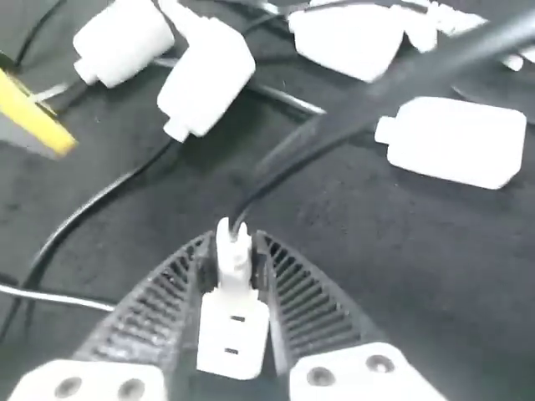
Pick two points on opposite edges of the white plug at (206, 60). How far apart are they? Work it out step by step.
Physical size: about 5.7 cm
Endpoints: (205, 133), (208, 18)
Apparent size = sqrt((208 - 205)^2 + (133 - 18)^2) = 115 px
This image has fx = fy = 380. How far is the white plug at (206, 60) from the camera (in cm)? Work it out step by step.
Depth = focal length * physical size / apparent size = 380 * 5.7 / 115 = 18.8 cm
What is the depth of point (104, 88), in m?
0.236
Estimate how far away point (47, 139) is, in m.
0.162
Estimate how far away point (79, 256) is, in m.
0.198
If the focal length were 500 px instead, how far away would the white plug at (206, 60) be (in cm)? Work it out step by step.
Depth = focal length * physical size / apparent size = 500 * 5.7 / 115 = 24.8 cm
